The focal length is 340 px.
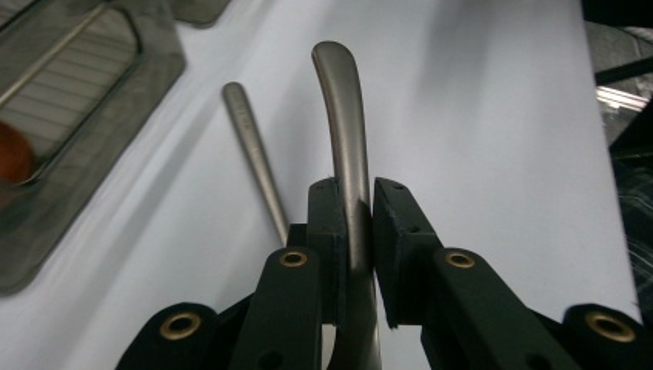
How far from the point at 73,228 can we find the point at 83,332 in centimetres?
4.7

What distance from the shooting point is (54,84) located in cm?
18.8

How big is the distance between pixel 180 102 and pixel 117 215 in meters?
0.072

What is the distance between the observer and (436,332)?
0.225 ft

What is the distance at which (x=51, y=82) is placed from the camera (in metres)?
0.188

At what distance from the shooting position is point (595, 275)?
163 mm

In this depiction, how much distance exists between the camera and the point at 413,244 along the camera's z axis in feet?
0.240

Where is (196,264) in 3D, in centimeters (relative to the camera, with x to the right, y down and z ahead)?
(-5.8, 3.5, 14.8)

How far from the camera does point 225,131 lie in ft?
0.603

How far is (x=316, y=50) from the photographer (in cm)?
14.0

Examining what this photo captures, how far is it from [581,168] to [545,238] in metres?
0.057

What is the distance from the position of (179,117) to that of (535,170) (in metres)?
0.204

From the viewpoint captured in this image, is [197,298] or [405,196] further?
[197,298]

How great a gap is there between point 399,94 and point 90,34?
198mm

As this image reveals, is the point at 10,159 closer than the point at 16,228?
No

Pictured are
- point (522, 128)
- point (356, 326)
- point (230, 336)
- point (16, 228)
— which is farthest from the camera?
point (522, 128)

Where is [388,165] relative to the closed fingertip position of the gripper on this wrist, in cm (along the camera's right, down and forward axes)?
(2.4, -1.8, 7.0)

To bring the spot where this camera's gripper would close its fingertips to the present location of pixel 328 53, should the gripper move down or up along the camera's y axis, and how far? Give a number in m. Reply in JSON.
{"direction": "up", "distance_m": 0.062}

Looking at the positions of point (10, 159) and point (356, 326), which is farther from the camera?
point (10, 159)

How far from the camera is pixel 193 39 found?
217mm

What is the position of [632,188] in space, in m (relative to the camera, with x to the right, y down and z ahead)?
(0.237, 0.003, 0.257)

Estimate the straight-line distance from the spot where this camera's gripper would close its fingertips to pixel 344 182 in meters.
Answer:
0.014

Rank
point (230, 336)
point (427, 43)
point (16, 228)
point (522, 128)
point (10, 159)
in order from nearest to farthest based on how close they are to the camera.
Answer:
1. point (230, 336)
2. point (16, 228)
3. point (10, 159)
4. point (522, 128)
5. point (427, 43)

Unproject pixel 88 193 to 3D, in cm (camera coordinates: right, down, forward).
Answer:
(-11.1, 0.4, 15.5)

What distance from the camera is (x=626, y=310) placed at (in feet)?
0.513

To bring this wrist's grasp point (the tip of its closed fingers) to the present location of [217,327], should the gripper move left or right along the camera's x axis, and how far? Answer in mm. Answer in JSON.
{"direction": "left", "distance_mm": 28}

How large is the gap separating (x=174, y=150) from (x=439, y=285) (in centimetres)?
15.5
